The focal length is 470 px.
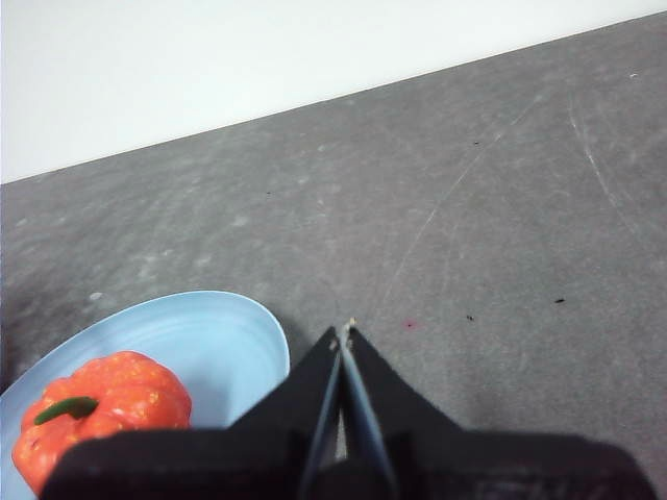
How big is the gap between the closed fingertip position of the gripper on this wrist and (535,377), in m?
0.149

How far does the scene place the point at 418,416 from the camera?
0.272ft

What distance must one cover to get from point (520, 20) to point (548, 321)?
1.835ft

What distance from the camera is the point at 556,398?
0.227m

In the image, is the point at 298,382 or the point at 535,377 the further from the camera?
the point at 535,377

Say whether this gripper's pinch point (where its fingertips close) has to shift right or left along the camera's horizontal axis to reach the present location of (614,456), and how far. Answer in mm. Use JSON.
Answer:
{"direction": "right", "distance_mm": 32}

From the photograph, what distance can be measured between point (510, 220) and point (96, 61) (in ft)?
2.192

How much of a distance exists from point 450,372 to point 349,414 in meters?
0.164

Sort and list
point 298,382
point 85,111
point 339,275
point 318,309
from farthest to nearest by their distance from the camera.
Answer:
point 85,111
point 339,275
point 318,309
point 298,382

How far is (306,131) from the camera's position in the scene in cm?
63.6

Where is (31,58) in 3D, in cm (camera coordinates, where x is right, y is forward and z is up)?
(-47.0, 71.2, 28.8)

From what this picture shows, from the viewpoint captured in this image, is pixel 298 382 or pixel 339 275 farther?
pixel 339 275

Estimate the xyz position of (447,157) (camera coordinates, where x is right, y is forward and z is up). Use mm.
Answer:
(104, 462, 89)

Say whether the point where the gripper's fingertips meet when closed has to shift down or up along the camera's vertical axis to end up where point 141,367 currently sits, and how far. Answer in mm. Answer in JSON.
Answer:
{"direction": "down", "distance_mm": 34}

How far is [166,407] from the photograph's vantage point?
9.04 inches

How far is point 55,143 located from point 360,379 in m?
0.869

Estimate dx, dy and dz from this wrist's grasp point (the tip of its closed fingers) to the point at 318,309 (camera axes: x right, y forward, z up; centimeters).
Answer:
(-1.6, 19.4, -1.7)

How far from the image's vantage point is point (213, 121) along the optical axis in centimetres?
76.4

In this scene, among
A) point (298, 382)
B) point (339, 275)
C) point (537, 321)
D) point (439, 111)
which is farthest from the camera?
point (439, 111)

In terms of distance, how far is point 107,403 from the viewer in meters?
0.223

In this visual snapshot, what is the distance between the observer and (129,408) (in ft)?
0.724

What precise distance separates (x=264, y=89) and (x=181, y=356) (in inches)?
20.54

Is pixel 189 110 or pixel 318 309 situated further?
pixel 189 110

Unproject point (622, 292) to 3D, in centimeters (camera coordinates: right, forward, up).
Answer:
(16.0, 26.9, -2.5)

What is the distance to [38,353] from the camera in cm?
37.3

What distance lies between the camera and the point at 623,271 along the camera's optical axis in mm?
281

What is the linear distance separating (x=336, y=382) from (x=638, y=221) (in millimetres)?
291
